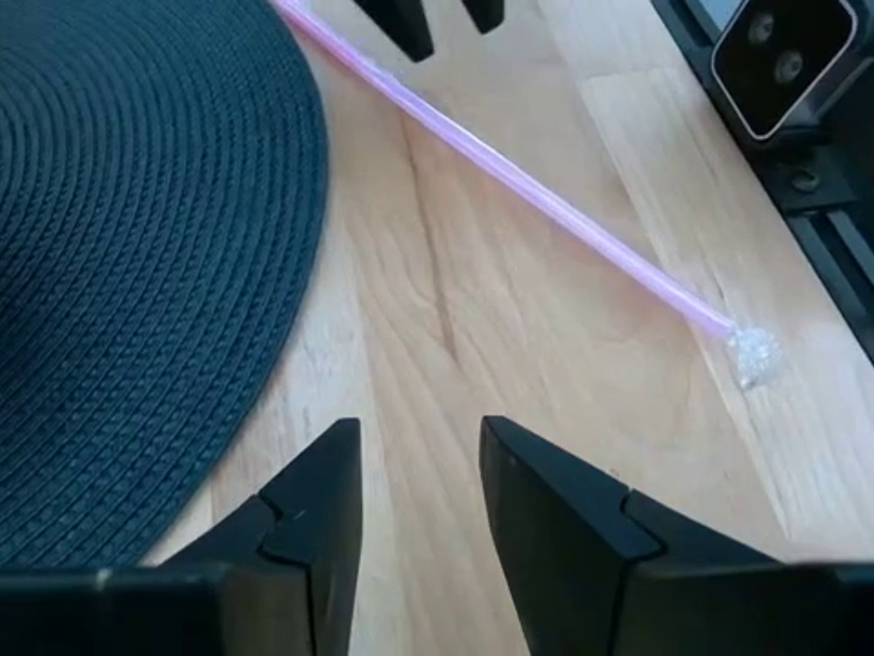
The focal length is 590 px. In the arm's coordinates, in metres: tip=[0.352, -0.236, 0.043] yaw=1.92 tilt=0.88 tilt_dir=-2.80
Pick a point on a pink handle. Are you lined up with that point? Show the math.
Pink handle: at (456, 135)
Where the gripper would land if lowered straight down: (401, 503)
Gap right in the picture ≈ 0.023 m
Gap up in the picture ≈ 0.129 m
Picture right, in the arm's axes = (cos(yaw), sin(yaw)) = (cos(1.92), sin(1.92)) = (-0.342, 0.940)
Picture up, in the arm's axes = (-sin(yaw), cos(yaw)) = (-0.940, -0.342)
Move = gap right × picture right + gap up × picture up = 0.023 × (-0.342, 0.940) + 0.129 × (-0.940, -0.342) = (-0.129, -0.022) m
New position = tip + move = (0.352, -0.236) + (-0.129, -0.022) = (0.223, -0.258) m
Length of the move = √((-0.129)² + (-0.022)²) = 0.131 m
Lined up (within 0.02 m)? 0.131 ≥ 0.02, so no
